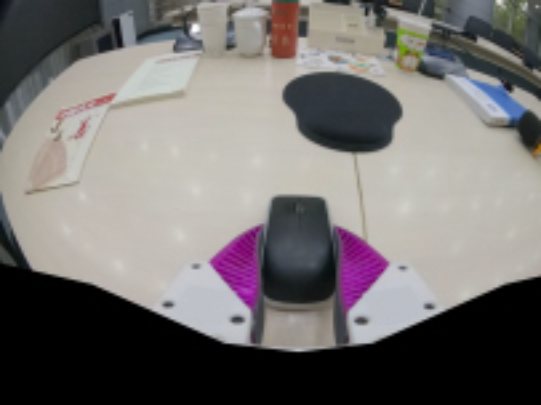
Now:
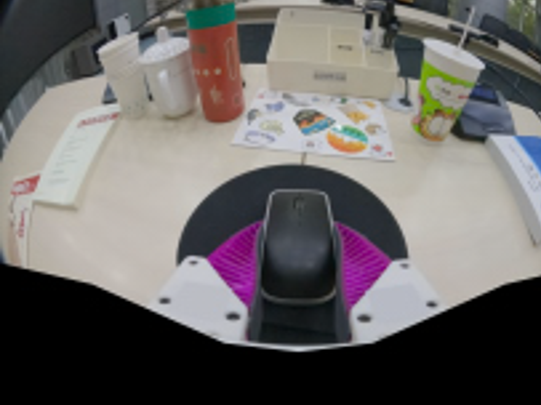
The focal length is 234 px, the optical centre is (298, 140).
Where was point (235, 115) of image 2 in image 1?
[293, 55]
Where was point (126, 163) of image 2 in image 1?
[224, 73]
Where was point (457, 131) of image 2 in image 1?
[422, 70]
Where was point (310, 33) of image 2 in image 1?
[331, 16]
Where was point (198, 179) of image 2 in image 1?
[282, 76]
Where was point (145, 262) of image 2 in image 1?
[261, 103]
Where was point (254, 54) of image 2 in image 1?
hidden
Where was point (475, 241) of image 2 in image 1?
[438, 108]
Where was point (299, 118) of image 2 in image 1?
[330, 58]
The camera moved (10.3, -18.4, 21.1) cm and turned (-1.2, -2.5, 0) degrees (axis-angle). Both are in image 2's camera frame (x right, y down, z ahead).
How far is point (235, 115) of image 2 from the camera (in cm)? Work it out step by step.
In image 1: (293, 55)
Lens distortion: small
Corrected for the turn = (293, 55) rotated by (1.2, 2.5, 0) degrees = (303, 49)
Parallax in x = 303 - 235 = 68 px
Pixels from centre = 303 - 298 = 5 px
Depth = (focal length * move right - pixels from centre * move ahead) / parallax = (234 * 10.3 - 5 * 21.1) / 68 = (2410.2 - 105.5) / 68 = 2304.7 / 68 = 33.9 cm
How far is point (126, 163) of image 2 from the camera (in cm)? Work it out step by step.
In image 1: (224, 73)
Lens distortion: too large to triangulate
Depth by eye ~ 25.8 cm
